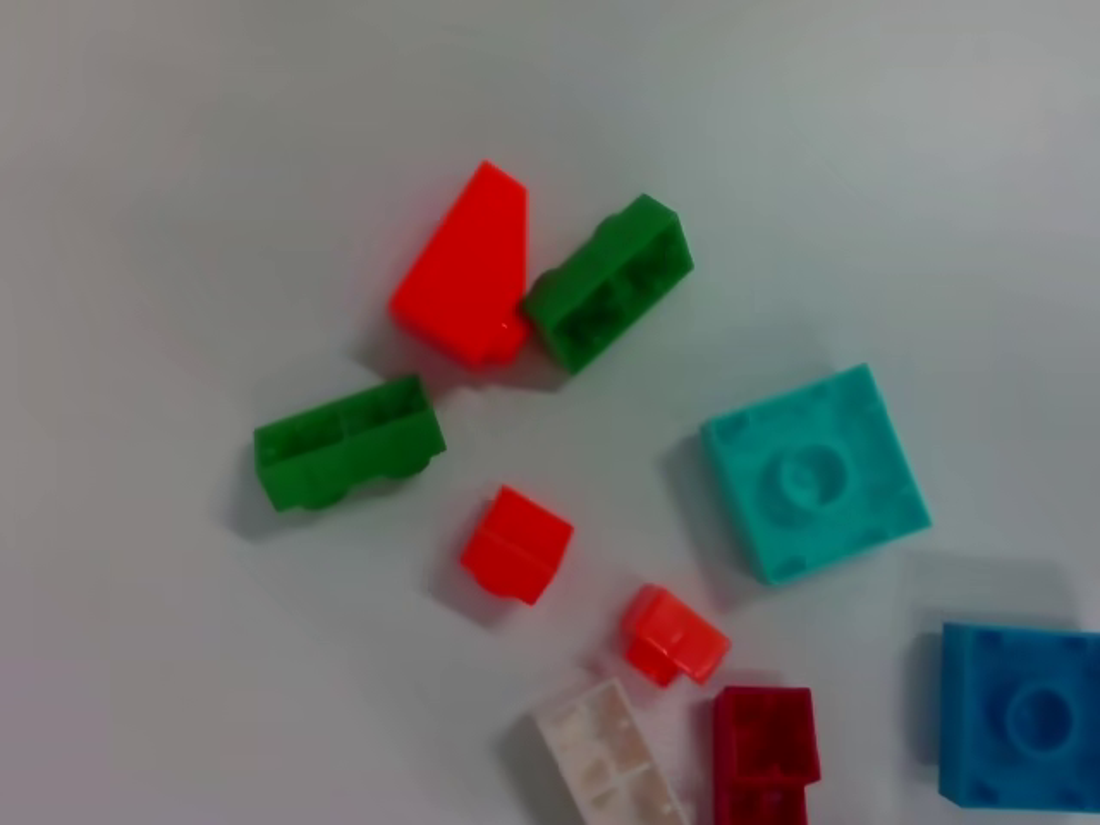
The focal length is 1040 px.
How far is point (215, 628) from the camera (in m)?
0.188
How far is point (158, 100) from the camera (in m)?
0.195
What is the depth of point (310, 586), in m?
0.190
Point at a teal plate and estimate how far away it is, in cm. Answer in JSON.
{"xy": [812, 473], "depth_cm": 19.0}
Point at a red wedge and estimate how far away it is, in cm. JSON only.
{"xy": [466, 265], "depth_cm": 18.3}
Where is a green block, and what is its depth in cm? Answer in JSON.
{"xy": [605, 281], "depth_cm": 18.3}
